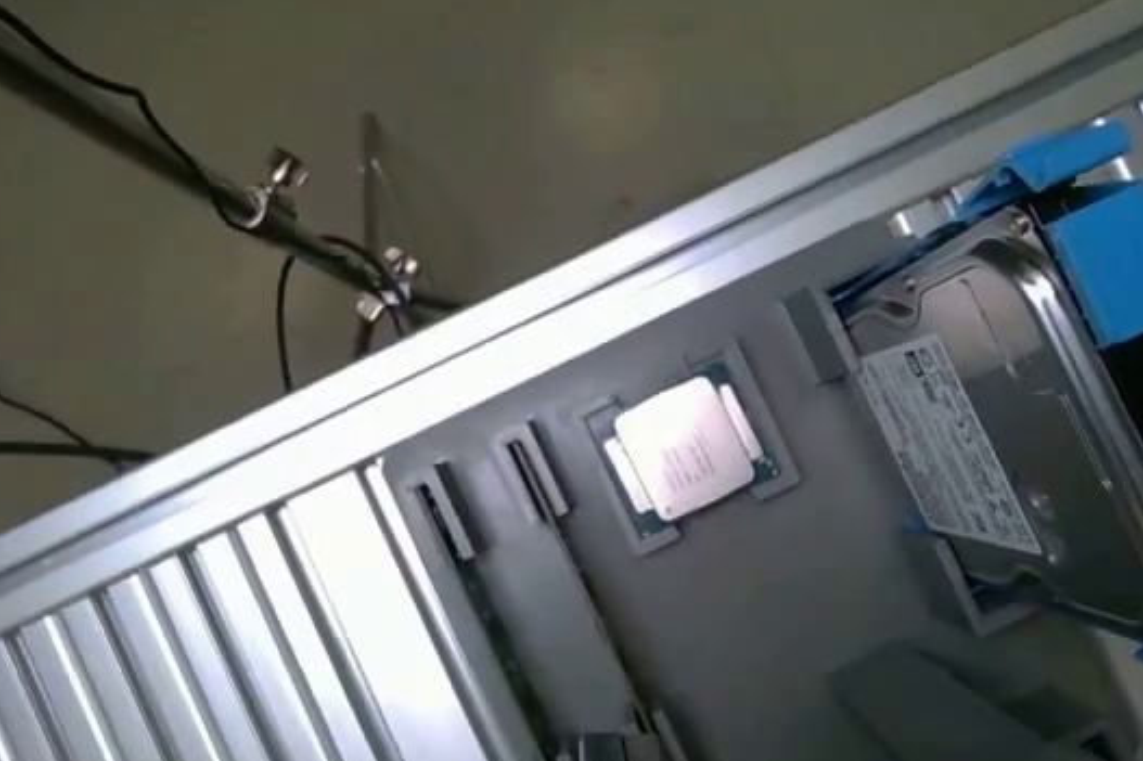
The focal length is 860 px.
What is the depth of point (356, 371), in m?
0.331
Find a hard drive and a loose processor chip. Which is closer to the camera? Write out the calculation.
Hard drive: pixel (1011, 454), depth ≈ 20.2 cm
Loose processor chip: pixel (686, 449), depth ≈ 30.0 cm
Compare the depths: 20.2 < 30.0
Closer: hard drive
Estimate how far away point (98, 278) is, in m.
1.217
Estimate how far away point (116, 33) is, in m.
1.247
